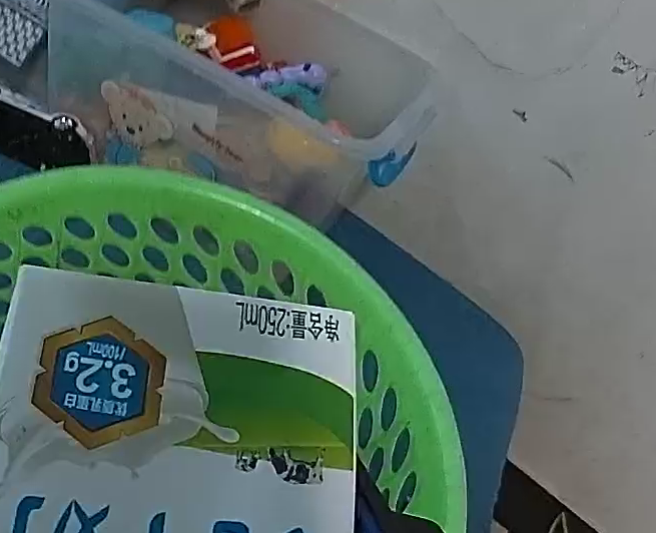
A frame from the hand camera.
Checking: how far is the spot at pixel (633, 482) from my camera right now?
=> I'd say 951 mm.
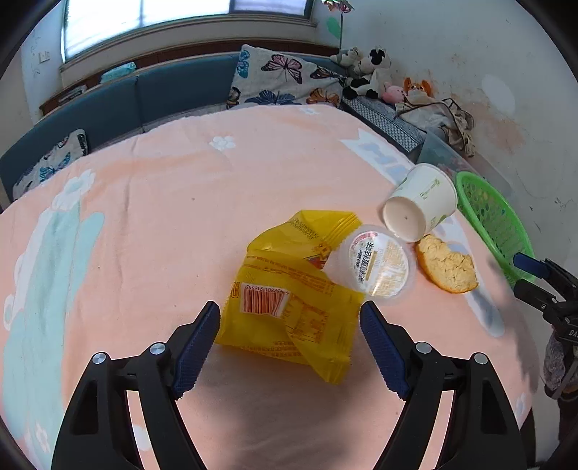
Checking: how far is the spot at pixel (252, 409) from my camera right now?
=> I'd say 117 mm.
